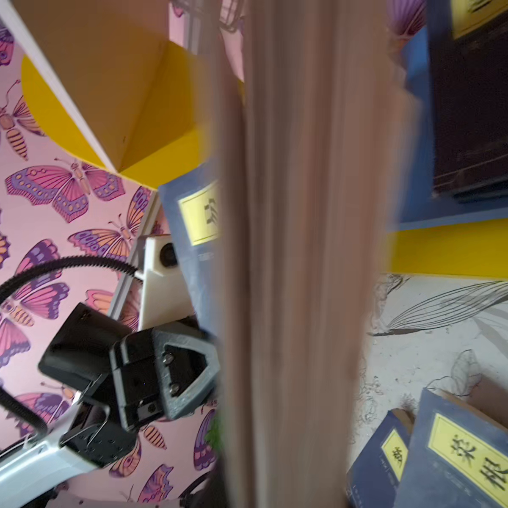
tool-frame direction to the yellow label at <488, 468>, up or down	down
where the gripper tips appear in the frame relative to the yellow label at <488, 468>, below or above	above
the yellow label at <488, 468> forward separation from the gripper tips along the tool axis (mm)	58
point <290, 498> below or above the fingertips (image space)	below
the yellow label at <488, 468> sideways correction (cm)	16 right
